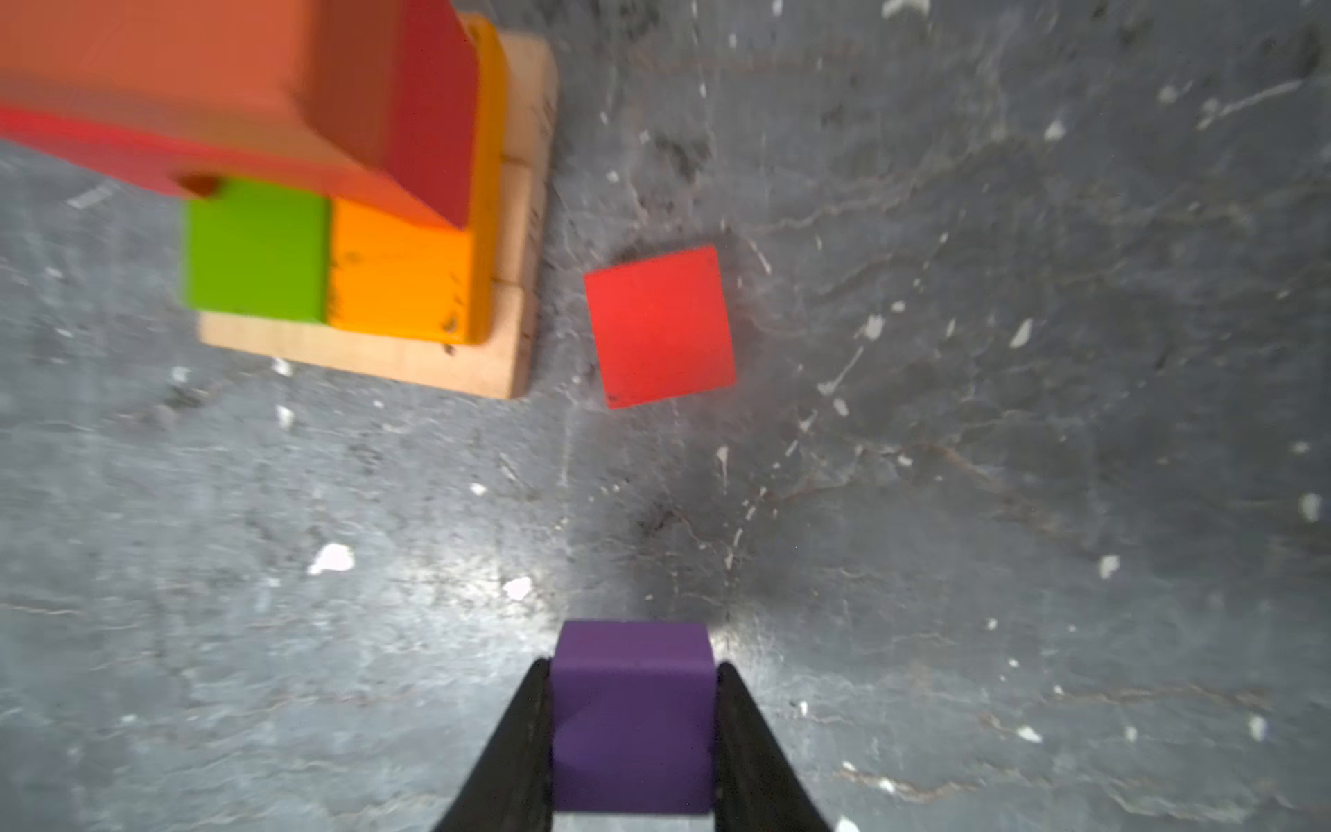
Q1. How broad is the red cube near x=658, y=327, in centimeters? Reply in plain English.
A1. Close to 3.0 cm.

Q2. Between the red cube near x=658, y=327 and the purple cube near x=633, y=713, how far is it, in centimeters? Reply in plain English.
A2. Just about 7.2 cm.

Q3. what depth is the purple cube near x=633, y=713 at
Measure in centimeters. Reply in plain English.
A3. It's 8.2 cm away.

